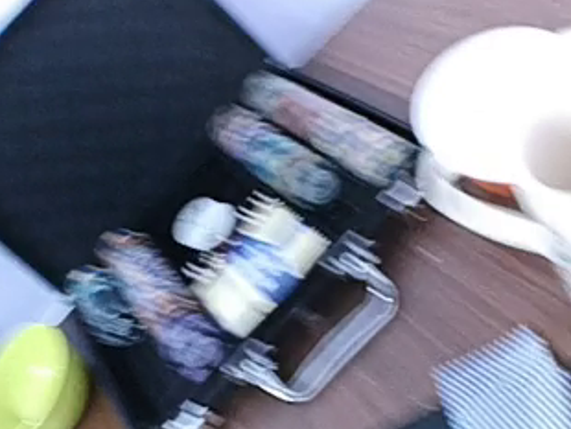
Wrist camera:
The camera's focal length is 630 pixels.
Prompt: Find the distance between the spot at pixel 256,273 and the camera. Spell it out.
Response: forty-five centimetres

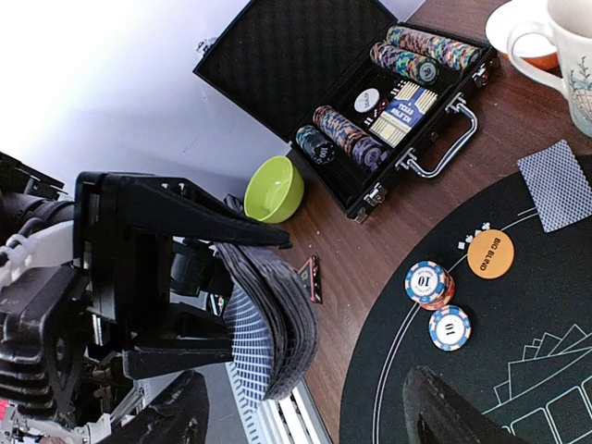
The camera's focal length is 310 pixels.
Prompt: Find the distance between the spot at pixel 528,96 and the camera. Spell it out.
Response: twenty-eight centimetres

